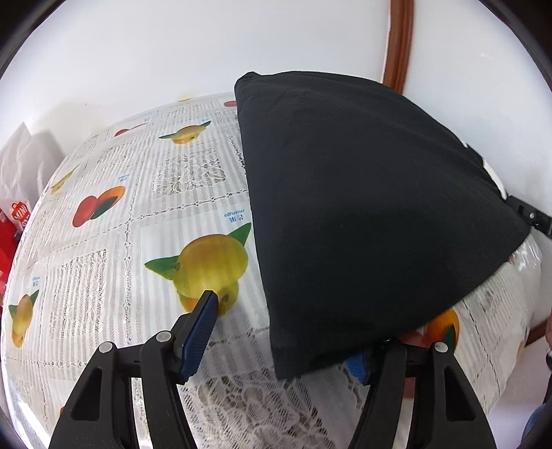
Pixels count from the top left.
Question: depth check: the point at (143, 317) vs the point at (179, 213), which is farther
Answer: the point at (179, 213)

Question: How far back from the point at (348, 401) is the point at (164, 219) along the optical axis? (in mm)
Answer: around 87 mm

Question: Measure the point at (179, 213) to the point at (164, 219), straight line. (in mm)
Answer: around 16 mm

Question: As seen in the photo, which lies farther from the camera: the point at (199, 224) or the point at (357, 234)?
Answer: the point at (199, 224)

